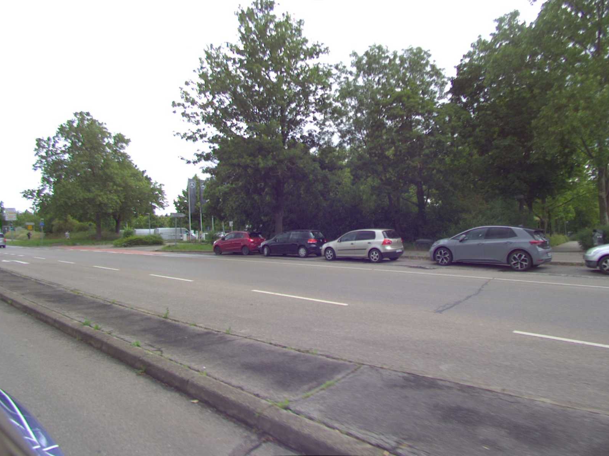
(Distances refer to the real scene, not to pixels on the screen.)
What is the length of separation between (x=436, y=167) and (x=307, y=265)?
34.9 ft

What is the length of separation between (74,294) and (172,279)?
407 cm

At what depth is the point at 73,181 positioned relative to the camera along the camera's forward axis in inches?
1877

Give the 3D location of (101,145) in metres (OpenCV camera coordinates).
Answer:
(-26.78, -10.58, 51.37)

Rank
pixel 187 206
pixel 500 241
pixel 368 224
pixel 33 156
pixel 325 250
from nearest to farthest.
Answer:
pixel 500 241 < pixel 325 250 < pixel 368 224 < pixel 33 156 < pixel 187 206

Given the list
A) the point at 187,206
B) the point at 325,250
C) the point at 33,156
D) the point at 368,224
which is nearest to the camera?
the point at 325,250

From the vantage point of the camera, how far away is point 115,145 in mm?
53293

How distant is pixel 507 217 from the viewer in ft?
77.5

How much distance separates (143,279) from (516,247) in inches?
508

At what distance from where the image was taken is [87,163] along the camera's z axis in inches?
1924

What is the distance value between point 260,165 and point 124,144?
4250 cm

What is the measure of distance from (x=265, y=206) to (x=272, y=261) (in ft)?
16.8

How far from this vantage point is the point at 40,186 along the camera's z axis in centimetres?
5130

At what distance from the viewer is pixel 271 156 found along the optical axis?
73.7 feet

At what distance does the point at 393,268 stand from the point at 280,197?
42.4ft

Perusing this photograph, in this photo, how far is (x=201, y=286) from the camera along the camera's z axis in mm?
11182

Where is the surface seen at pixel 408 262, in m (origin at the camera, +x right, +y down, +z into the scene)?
(4.96, 1.58, 17.85)

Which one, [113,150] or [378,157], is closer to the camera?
[378,157]

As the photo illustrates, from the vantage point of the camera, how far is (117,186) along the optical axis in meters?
49.1

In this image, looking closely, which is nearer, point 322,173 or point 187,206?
point 322,173

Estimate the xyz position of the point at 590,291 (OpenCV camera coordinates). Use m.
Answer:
(6.57, 1.41, 8.44)

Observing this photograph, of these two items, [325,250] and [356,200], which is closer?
[325,250]

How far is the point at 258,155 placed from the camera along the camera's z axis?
24532 millimetres
